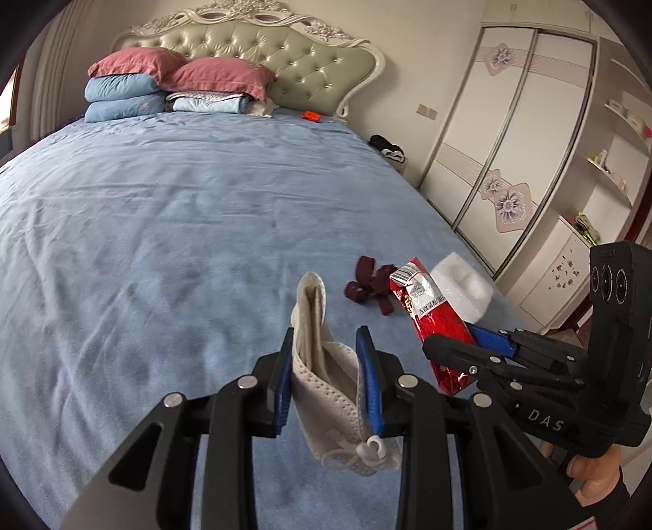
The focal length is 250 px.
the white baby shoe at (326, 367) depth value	9.5 cm
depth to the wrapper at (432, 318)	15.3 cm
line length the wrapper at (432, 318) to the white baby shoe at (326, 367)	9.1 cm
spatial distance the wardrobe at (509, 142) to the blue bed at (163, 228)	189.5 cm
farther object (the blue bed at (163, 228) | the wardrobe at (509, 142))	The wardrobe
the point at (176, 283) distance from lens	22.0 cm
